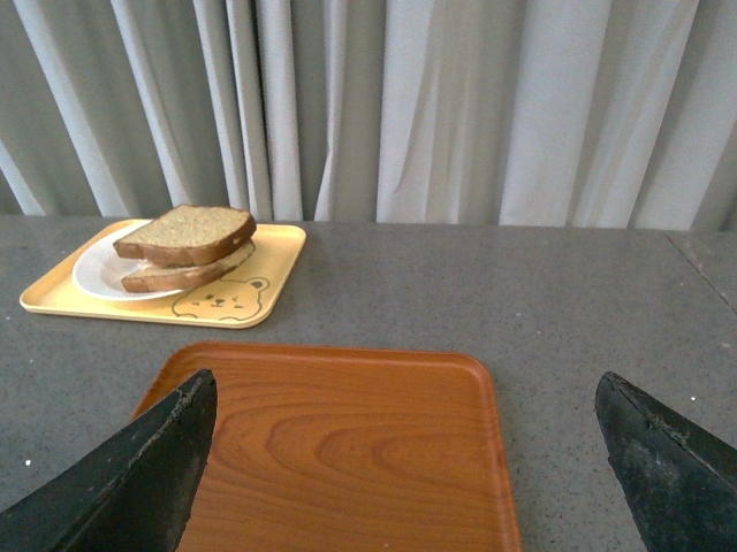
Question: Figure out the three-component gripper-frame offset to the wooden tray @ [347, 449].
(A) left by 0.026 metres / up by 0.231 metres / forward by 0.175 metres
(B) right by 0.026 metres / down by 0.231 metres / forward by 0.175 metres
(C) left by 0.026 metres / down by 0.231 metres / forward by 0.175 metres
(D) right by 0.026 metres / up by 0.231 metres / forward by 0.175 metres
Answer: (C) left by 0.026 metres / down by 0.231 metres / forward by 0.175 metres

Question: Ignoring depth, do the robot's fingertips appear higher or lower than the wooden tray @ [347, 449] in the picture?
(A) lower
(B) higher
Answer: (B) higher

